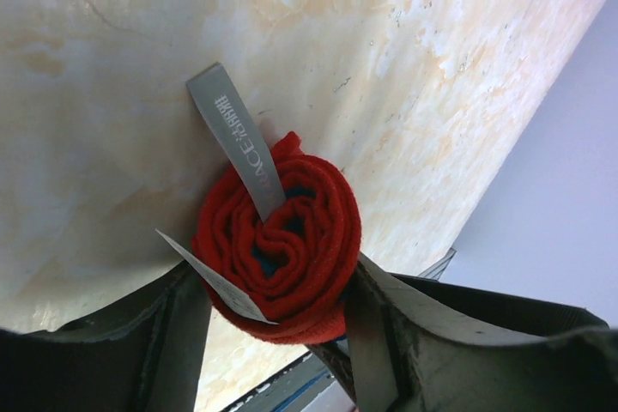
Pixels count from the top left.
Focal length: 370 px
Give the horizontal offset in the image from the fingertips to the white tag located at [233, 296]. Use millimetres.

left 13 millimetres

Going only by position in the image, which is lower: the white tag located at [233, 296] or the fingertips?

the white tag located at [233, 296]

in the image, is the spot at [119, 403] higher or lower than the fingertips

lower

